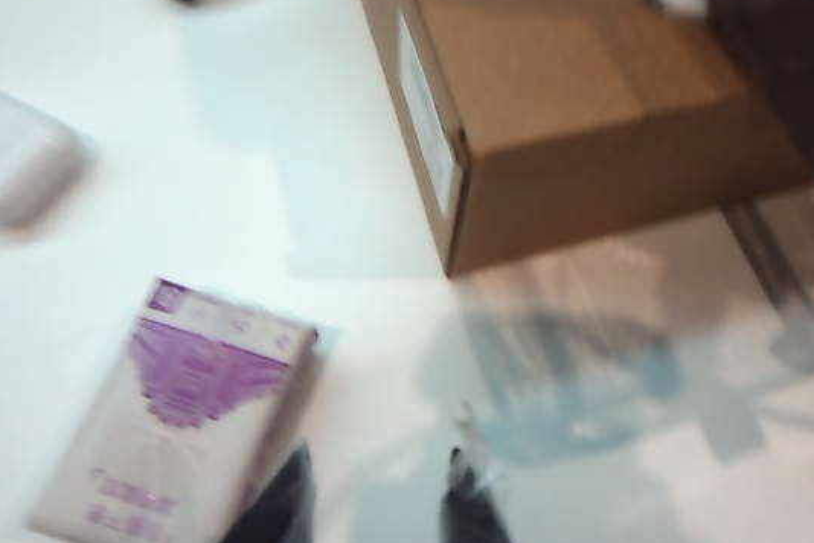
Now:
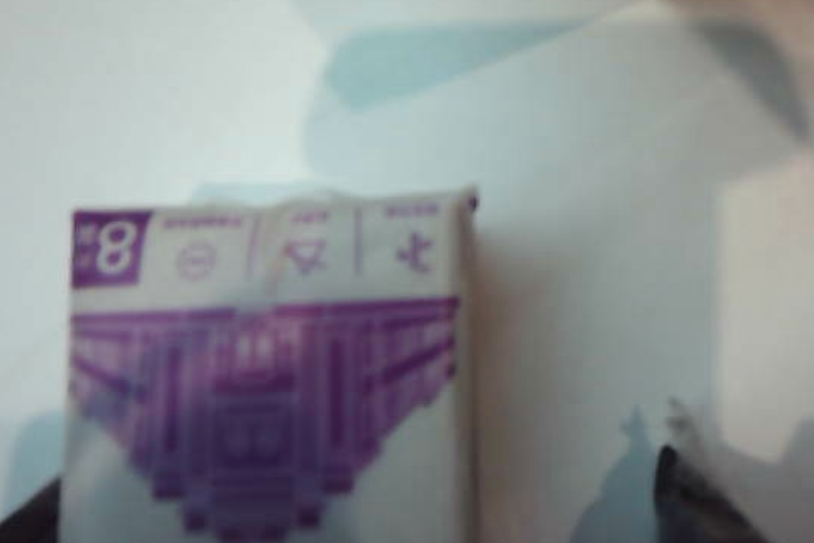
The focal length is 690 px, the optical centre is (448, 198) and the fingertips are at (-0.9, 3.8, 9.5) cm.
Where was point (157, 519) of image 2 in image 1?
[139, 403]
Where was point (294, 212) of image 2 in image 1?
[242, 309]
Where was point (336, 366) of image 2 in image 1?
[232, 371]
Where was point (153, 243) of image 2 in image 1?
[185, 301]
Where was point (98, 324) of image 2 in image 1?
[148, 322]
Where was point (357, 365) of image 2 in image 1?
[240, 374]
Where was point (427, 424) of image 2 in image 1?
[255, 406]
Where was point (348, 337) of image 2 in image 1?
[242, 363]
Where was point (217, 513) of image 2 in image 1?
[162, 409]
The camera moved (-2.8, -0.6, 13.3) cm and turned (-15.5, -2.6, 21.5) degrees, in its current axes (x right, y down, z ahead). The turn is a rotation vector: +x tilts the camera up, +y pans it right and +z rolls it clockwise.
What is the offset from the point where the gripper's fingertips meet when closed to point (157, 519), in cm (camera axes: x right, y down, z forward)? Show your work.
Match in image 1: (139, 403)
Lens distortion: small
With the camera's turn undone = (139, 403) rotated by (15.5, 2.6, -21.5) degrees = (248, 298)
Disparity in y = 298 - 519 = -221 px
Pixels from centre = 298 - 198 = 100 px
Depth = (focal length · move down - pixels from centre · move ahead) / disparity = (690 · (-0.6) - 100 · 13.3) / (-221) = (-414 - 1330) / (-221) = -1744 / (-221) = 7.9 cm
Right of the camera = (x - centre x) · depth / focal length = (157 - 448) · 7.9 / 690 = -3.3 cm
Down from the camera = (y - centre y) · depth / focal length = (519 - 198) · 7.9 / 690 = 3.7 cm
Offset = (right, down, depth) - fingertips = (-3.3, 3.7, 7.9) - (-0.9, 3.8, 9.5) = (-2.4, -0.1, -1.6) cm
Between the fingers? maybe
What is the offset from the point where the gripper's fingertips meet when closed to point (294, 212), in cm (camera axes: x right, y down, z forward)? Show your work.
Match in image 1: (242, 309)
Lens distortion: small
With the camera's turn undone = (242, 309) rotated by (15.5, 2.6, -21.5) degrees = (298, 185)
Disparity in y = 185 - 212 = -27 px
Pixels from centre = 185 - 198 = -13 px
Depth = (focal length · move down - pixels from centre · move ahead) / disparity = (690 · (-0.6) - (-13) · 13.3) / (-27) = (-414 - (-172.9)) / (-27) = -241.1 / (-27) = 8.9 cm
Right of the camera = (x - centre x) · depth / focal length = (294 - 448) · 8.9 / 690 = -2.0 cm
Down from the camera = (y - centre y) · depth / focal length = (212 - 198) · 8.9 / 690 = 0.2 cm
Offset = (right, down, depth) - fingertips = (-2.0, 0.2, 8.9) - (-0.9, 3.8, 9.5) = (-1.1, -3.6, -0.6) cm
Between the fingers? no
